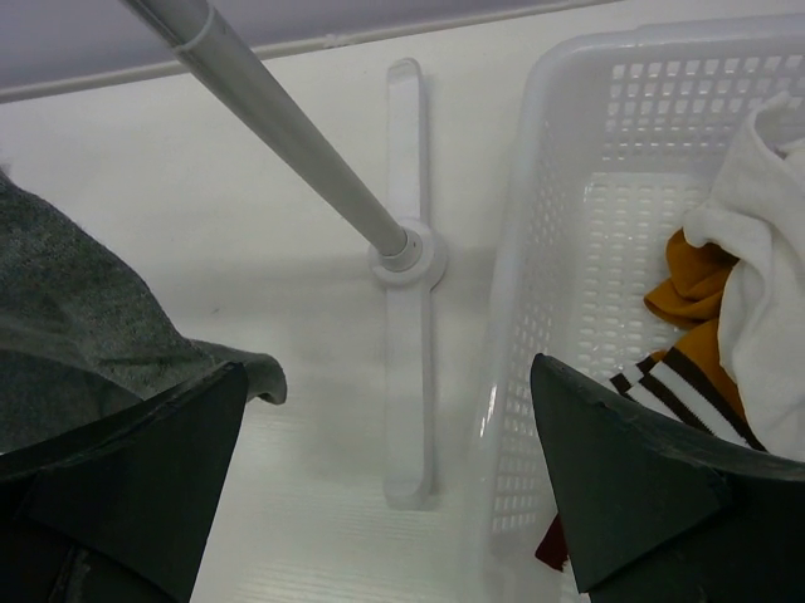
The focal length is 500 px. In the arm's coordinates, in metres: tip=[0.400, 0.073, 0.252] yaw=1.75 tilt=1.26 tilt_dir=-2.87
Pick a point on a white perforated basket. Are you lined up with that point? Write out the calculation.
White perforated basket: at (630, 118)
Spot straight below the gripper: (489, 444)
Gap right in the image ≈ 0.119 m
Gap up in the image ≈ 0.204 m
Image right, in the arm's axes = (cos(yaw), sin(yaw)) = (cos(1.75), sin(1.75)) = (-0.178, 0.984)
Image up, in the arm's axes = (-sin(yaw), cos(yaw)) = (-0.984, -0.178)
Move = gap right · image right + gap up · image up = 0.119 · (-0.178, 0.984) + 0.204 · (-0.984, -0.178) = (-0.222, 0.081) m
Goal = tip + move = (0.400, 0.073) + (-0.222, 0.081) = (0.178, 0.154) m
Distance to move = √((-0.222)² + 0.081²) = 0.236 m
Lined up (within 0.02 m)? 0.236 ≥ 0.02, so no
